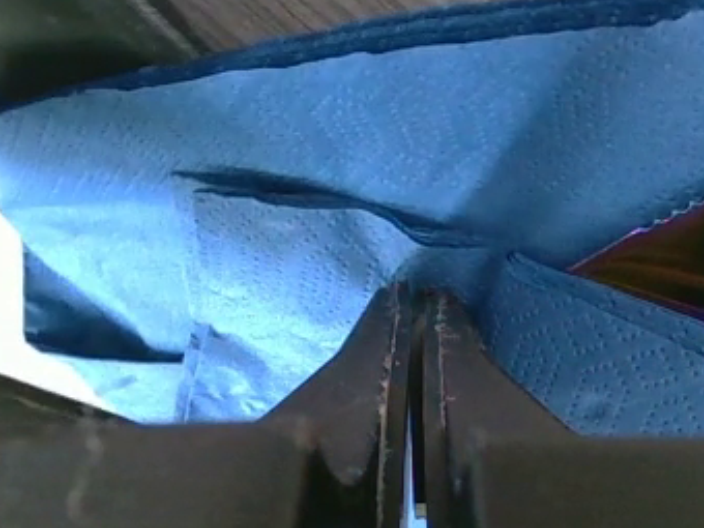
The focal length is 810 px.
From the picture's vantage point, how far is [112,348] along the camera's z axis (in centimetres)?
19.5

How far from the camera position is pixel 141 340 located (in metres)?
0.19

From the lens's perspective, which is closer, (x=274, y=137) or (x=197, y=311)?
(x=274, y=137)

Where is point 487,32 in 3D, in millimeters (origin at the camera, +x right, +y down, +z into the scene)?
(20, -34, 116)

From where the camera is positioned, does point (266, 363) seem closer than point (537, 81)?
No

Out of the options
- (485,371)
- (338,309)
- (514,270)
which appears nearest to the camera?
(485,371)

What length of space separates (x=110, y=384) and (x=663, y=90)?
142mm

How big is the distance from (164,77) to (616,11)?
0.236ft

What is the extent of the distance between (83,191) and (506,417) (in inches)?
4.46

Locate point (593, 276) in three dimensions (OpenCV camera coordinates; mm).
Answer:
(39, 2, 128)

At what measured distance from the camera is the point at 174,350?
18.6cm

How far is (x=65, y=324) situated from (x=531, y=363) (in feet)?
0.38

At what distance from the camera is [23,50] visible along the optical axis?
5.16 inches

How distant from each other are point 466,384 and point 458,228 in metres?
0.04

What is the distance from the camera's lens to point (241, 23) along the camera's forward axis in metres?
0.14

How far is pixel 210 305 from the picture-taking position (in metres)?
0.17

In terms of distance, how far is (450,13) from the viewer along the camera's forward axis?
0.12 metres

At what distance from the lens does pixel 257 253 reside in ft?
0.51

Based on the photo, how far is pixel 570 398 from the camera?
132 millimetres

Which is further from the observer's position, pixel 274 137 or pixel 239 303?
pixel 239 303

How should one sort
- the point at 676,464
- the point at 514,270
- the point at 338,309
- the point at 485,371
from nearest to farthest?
1. the point at 676,464
2. the point at 485,371
3. the point at 514,270
4. the point at 338,309

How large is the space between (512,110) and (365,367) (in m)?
0.04

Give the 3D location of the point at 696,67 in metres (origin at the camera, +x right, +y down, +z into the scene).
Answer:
(0.046, -0.026, 0.104)
